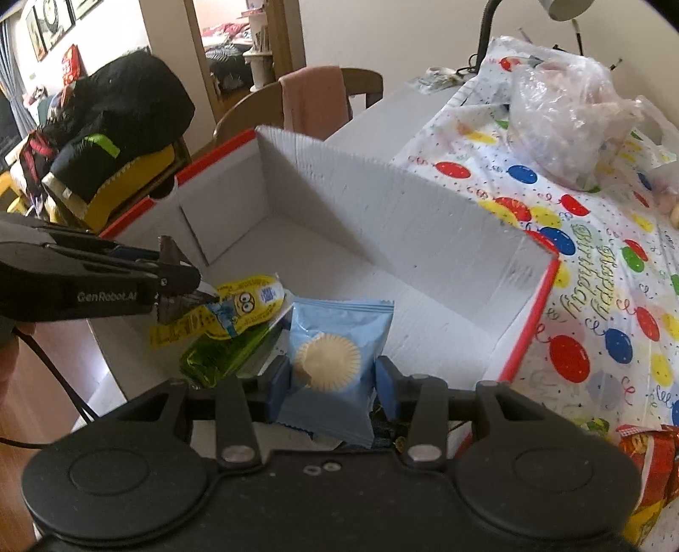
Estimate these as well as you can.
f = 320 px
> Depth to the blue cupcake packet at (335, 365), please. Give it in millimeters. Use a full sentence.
In camera coordinates, the blue cupcake packet at (335, 365) has a depth of 141 millimetres.
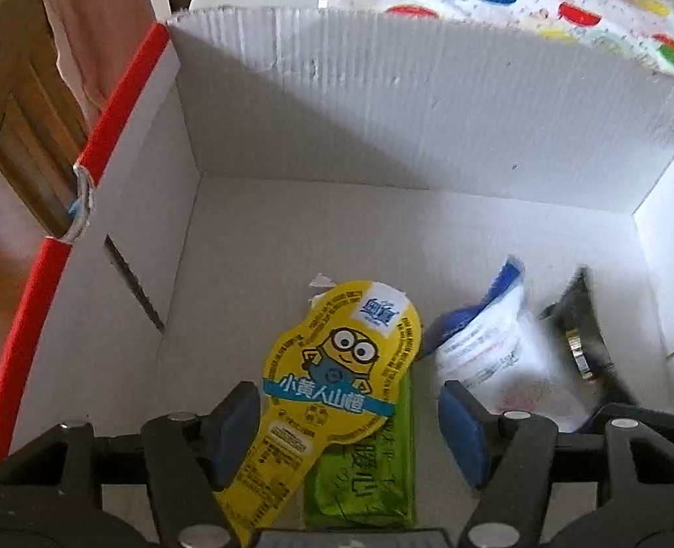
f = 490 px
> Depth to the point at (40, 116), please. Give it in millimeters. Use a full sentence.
In camera coordinates, the point at (40, 116) has a depth of 472 millimetres.
